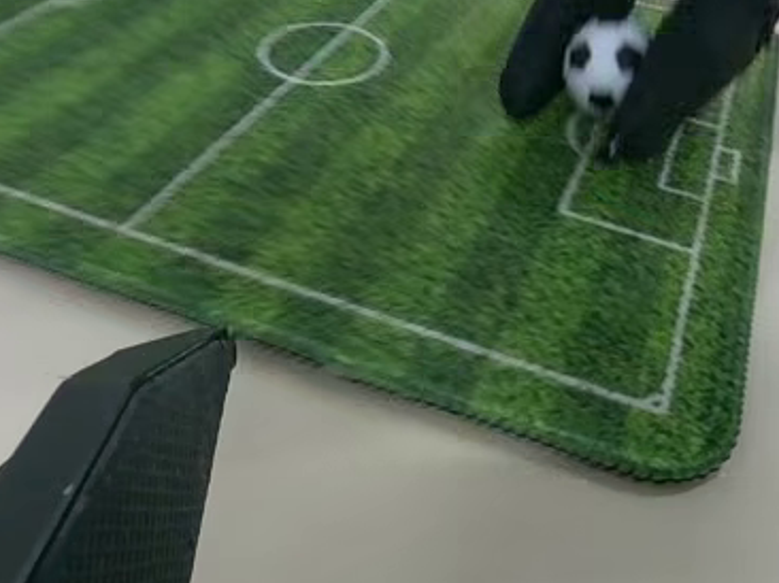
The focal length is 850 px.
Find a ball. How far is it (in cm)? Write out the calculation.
Pixel: (601, 62)
Edges: (577, 109), (621, 19)
Size in the image = √((621 − 577)² + (109 − 19)²) = 100 px
Actual size ≈ 2.4 cm
Distance from the camera = focal length × actual size ÷ size in the image = 850 × 2.4 ÷ 100 = 20.4 cm
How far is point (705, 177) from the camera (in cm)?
20.6
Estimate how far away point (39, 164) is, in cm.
17.7
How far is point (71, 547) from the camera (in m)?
0.062
